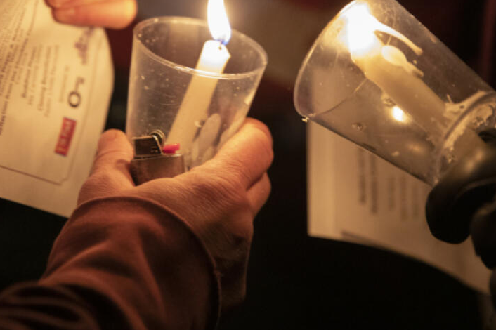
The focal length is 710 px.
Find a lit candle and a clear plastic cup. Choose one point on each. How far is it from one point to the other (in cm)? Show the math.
Lit candle: pixel (202, 82), depth ~ 32.7 cm
Clear plastic cup: pixel (393, 89), depth ~ 31.2 cm
Offset in the image plane ~ 8.5 cm
Depth offset = 32.7 - 31.2 = 1.5 cm
Straight-line distance = sqrt(offset in the image plane**2 + depth offset**2) = sqrt(8.5**2 + 1.5**2) = 8.6 cm
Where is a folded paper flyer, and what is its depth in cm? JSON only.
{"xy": [15, 94], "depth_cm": 35.7}
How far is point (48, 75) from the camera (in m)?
0.375
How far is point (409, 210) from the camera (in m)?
0.456
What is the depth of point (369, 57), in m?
0.311
